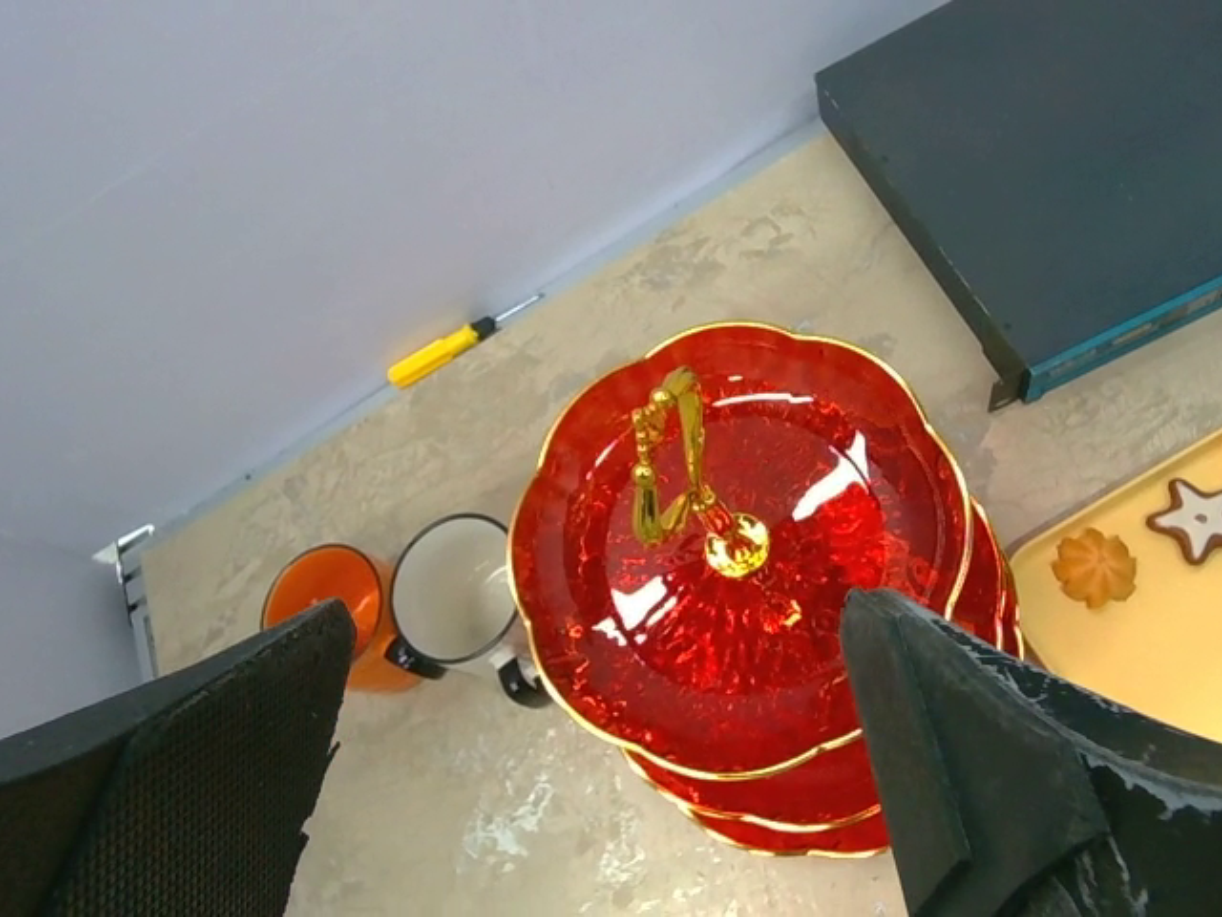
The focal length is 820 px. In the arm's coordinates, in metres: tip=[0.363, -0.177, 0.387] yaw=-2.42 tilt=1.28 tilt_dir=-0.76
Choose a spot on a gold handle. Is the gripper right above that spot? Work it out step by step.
Gold handle: at (739, 539)
Spot straight below the gripper: (750, 712)
Gap right in the picture: about -0.001 m
Gap up in the picture: about 0.059 m
Picture right, in the arm's axes = (cos(yaw), sin(yaw)) = (cos(-2.42), sin(-2.42)) = (-0.751, -0.661)
Picture up, in the arm's axes = (-sin(yaw), cos(yaw)) = (0.661, -0.751)
Move = gap right * picture right + gap up * picture up = -0.001 * (-0.751, -0.661) + 0.059 * (0.661, -0.751) = (0.040, -0.044) m
New position = tip + move = (0.363, -0.177) + (0.040, -0.044) = (0.403, -0.221) m
Length of the move = sqrt(0.040^2 + (-0.044)^2) = 0.059 m
Lined up (within 0.02 m)? 0.059 >= 0.02, so no
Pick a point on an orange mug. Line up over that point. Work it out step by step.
Orange mug: at (329, 572)
Spot straight below the gripper: (750, 712)
Gap right in the picture: about -0.297 m
Gap up in the picture: about 0.121 m
Picture right, in the arm's axes = (cos(yaw), sin(yaw)) = (cos(-2.42), sin(-2.42)) = (-0.751, -0.661)
Picture up, in the arm's axes = (-sin(yaw), cos(yaw)) = (0.661, -0.751)
Move = gap right * picture right + gap up * picture up = -0.297 * (-0.751, -0.661) + 0.121 * (0.661, -0.751) = (0.303, 0.105) m
New position = tip + move = (0.363, -0.177) + (0.303, 0.105) = (0.666, -0.072) m
Length of the move = sqrt(0.303^2 + 0.105^2) = 0.321 m
Already lined up (within 0.02 m)? 0.321 >= 0.02, so no
